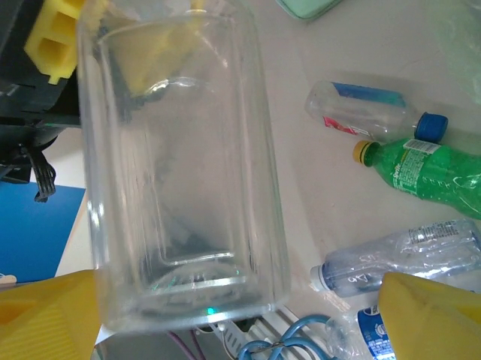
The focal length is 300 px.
For someone opposite the camera, to bring the green bottle near 428,169 closer to the blue carabiner near 295,327, should I say move it to your right or left?
Right

To slide the blue carabiner near 295,327 until it touches the green bottle near 428,169, which way, right or left, must the blue carabiner near 295,327 be pushed as seen in the image?
Right

